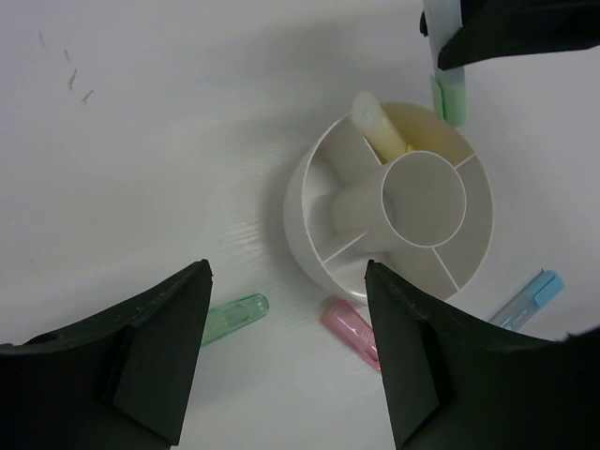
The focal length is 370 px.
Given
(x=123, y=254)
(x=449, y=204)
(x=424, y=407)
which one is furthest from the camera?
(x=123, y=254)

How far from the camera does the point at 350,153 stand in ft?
0.929

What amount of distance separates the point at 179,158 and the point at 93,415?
0.876 ft

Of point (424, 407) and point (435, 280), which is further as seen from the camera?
point (435, 280)

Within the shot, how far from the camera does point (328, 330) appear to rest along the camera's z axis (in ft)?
1.074

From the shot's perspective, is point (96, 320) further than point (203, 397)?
No

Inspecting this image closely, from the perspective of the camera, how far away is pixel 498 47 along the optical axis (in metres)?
0.190

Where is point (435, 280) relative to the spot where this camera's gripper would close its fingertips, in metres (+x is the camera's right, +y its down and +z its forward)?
(0.104, 0.022, 0.120)

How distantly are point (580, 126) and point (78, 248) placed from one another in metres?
0.538

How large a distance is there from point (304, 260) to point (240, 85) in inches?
6.75

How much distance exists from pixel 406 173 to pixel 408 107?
50mm

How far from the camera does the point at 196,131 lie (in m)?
0.316

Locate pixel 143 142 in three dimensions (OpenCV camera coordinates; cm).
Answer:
(-13.3, -7.0, 30.4)

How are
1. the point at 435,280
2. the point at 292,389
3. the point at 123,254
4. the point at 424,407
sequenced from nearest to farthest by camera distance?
the point at 424,407 < the point at 435,280 < the point at 123,254 < the point at 292,389

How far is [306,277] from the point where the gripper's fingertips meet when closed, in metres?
0.181

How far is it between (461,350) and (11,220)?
328mm

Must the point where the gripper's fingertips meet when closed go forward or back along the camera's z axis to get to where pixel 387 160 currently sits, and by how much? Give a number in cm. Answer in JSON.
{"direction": "forward", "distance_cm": 11.7}

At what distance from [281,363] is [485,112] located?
33.2cm

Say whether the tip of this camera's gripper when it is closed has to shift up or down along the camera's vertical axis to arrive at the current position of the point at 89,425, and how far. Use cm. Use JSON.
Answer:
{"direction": "down", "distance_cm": 1.9}

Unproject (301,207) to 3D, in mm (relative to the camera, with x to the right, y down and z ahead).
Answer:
(-1, -12, 239)

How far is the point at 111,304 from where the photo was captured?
28.7cm

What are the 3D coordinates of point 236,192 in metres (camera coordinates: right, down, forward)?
(-0.058, -0.029, 0.320)

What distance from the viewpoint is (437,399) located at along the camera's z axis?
0.242 feet

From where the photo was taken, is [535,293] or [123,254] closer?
[123,254]

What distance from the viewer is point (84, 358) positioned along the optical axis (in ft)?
0.215

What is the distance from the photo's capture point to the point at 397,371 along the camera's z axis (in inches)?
4.15

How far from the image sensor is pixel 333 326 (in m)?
0.322
